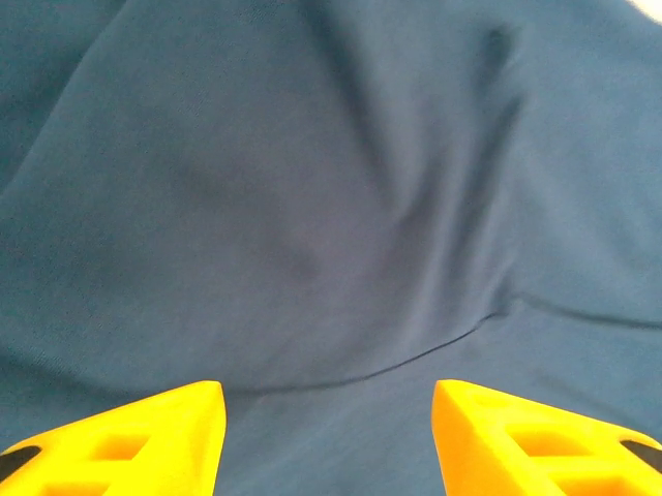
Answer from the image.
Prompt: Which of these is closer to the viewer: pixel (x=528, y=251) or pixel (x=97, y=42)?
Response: That's pixel (x=97, y=42).

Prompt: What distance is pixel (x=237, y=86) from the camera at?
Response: It's 0.143m away.

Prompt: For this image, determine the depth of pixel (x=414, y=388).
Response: The camera is 0.179m from pixel (x=414, y=388).

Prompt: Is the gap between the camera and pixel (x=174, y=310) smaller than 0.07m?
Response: no

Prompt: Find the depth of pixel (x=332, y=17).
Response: Maybe 0.158m.

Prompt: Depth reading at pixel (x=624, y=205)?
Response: 0.241m.

